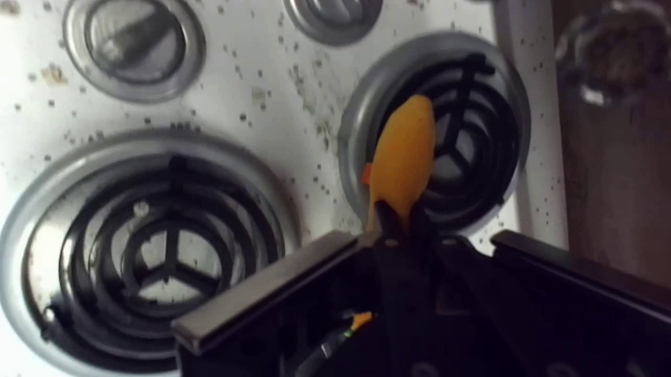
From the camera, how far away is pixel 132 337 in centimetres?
19.1

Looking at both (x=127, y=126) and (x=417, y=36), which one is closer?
(x=127, y=126)

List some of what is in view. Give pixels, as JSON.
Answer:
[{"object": "burner ring", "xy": [474, 144]}]

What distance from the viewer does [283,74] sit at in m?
0.197

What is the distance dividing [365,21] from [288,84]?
0.053 m

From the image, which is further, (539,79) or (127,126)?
(539,79)

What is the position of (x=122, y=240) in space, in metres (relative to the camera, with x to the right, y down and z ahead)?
(-0.100, 0.023, 0.180)

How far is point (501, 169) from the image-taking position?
0.809 ft

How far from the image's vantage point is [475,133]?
23.6cm

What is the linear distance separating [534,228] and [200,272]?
243mm

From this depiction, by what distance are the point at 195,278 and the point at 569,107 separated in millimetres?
267

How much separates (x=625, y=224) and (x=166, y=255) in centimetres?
29.8

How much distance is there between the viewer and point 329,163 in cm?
21.8

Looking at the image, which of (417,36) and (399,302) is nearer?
(399,302)

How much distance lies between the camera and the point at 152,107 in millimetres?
178

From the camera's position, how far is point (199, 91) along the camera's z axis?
184 mm

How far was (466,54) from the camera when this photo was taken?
0.734ft

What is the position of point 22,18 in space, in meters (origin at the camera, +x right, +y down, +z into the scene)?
(-0.125, -0.069, 0.154)
